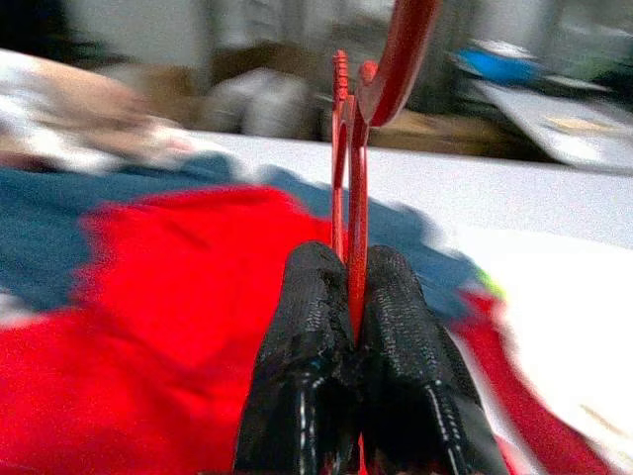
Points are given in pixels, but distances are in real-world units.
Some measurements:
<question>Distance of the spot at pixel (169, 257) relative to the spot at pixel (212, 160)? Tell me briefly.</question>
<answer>Around 19.3 centimeters.</answer>
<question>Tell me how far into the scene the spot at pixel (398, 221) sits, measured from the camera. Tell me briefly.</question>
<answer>Roughly 40.6 centimeters.</answer>
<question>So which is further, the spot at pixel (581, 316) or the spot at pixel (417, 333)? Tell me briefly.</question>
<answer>The spot at pixel (581, 316) is deeper.</answer>
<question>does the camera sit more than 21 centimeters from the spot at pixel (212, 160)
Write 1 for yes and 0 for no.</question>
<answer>1</answer>
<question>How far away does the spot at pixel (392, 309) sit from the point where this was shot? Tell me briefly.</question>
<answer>About 6.6 centimeters from the camera.</answer>
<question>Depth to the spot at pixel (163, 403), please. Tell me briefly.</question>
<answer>The spot at pixel (163, 403) sits about 18.5 centimeters away.</answer>
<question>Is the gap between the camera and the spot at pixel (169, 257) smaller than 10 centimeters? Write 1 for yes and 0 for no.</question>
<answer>0</answer>
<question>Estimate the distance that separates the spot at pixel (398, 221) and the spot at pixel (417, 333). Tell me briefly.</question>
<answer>Around 35.2 centimeters.</answer>
